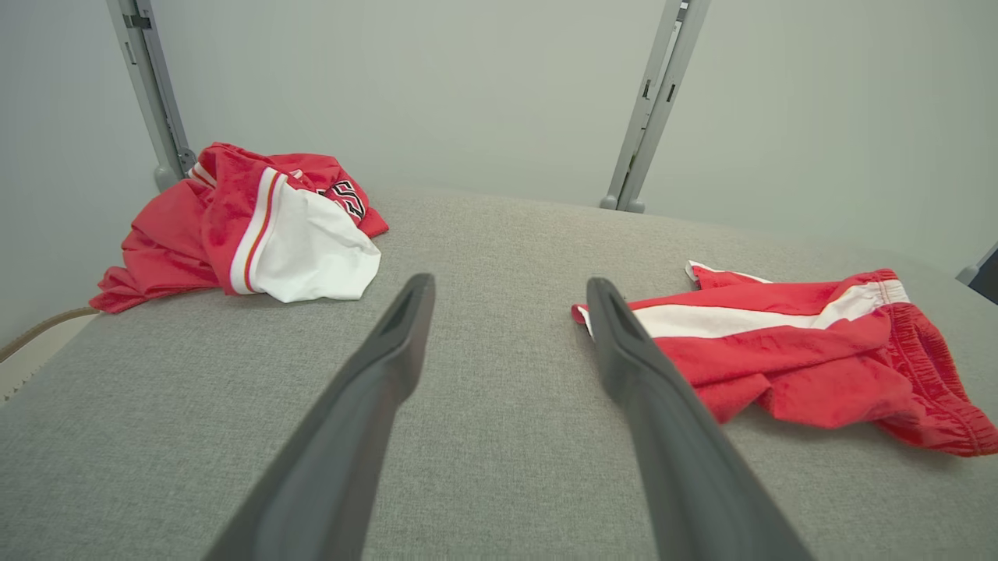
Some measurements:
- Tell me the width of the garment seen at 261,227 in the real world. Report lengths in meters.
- approx. 0.12 m
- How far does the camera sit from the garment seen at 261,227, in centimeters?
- approx. 30 cm
